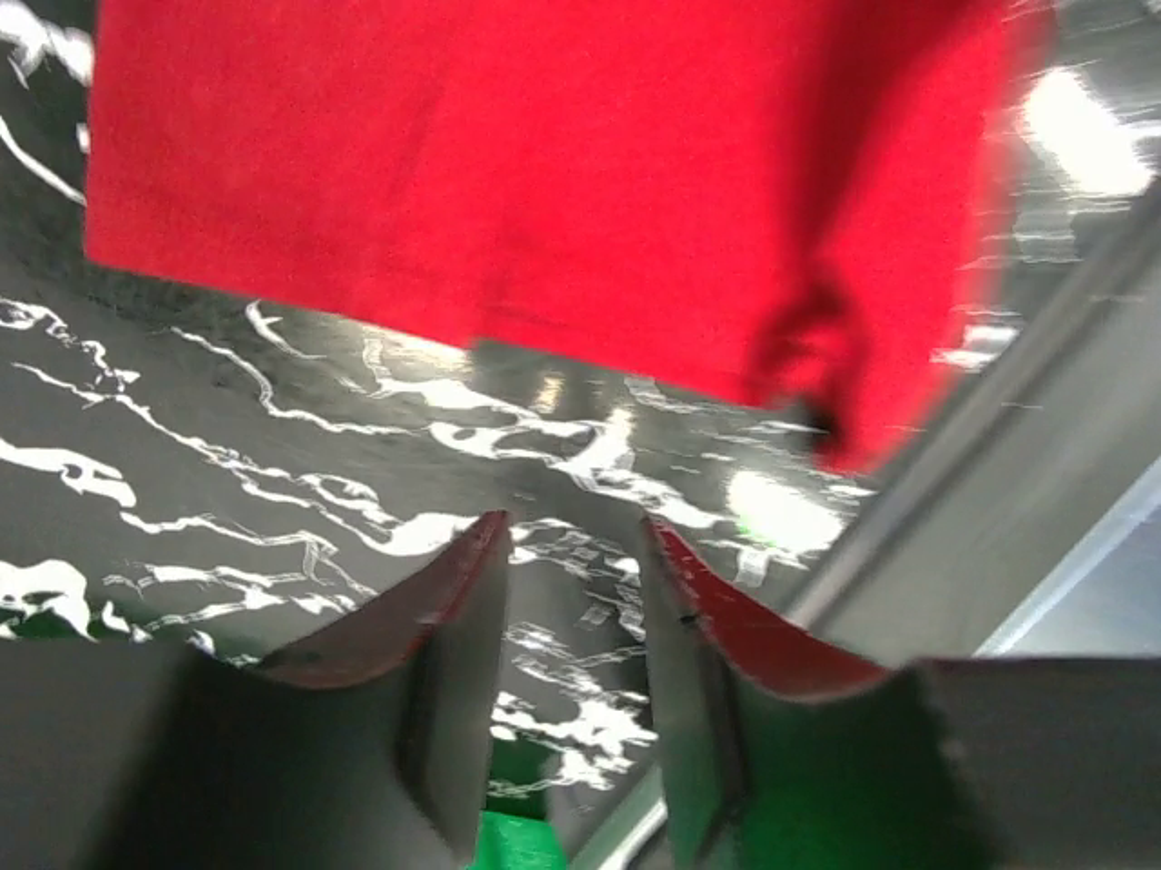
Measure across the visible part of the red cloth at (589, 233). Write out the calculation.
Physical size ≈ 28.5 cm
Endpoints: (87, 233), (971, 233)
Size in the image = 971 - 87 = 884 px
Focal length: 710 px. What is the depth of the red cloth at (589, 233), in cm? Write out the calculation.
Distance = focal length · physical size / size in the image = 710 · 28.5 / 884 = 22.9 cm
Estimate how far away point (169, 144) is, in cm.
20.1
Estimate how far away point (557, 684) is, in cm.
34.7
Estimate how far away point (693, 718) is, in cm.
8.8
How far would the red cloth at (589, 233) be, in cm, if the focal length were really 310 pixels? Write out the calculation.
Distance = focal length · physical size / size in the image = 310 · 28.5 / 884 = 10.0 cm
